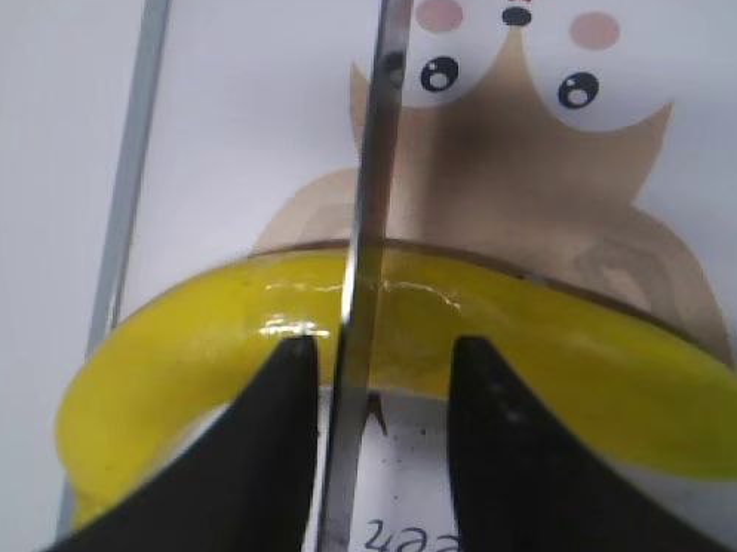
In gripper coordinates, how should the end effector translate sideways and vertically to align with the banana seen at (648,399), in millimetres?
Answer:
58 millimetres right; 24 millimetres down
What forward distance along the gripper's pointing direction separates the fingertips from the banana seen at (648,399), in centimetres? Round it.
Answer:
Approx. 3 centimetres
